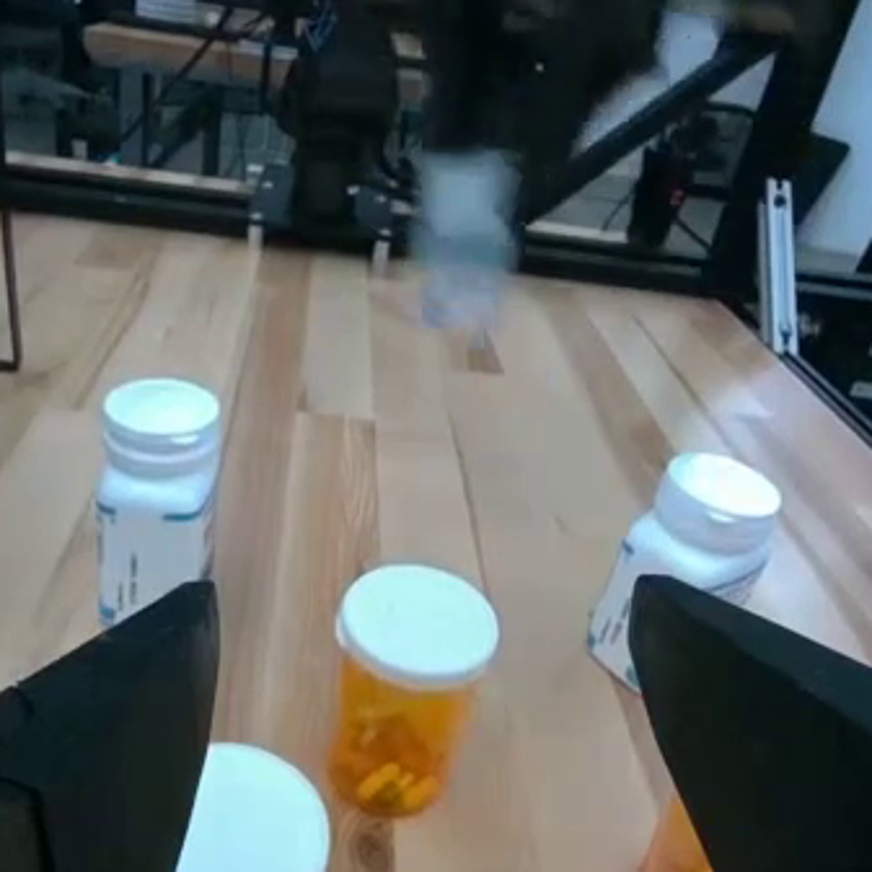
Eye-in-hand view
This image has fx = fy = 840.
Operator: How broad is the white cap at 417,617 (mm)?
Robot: 43 millimetres
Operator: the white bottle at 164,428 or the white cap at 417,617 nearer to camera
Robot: the white cap
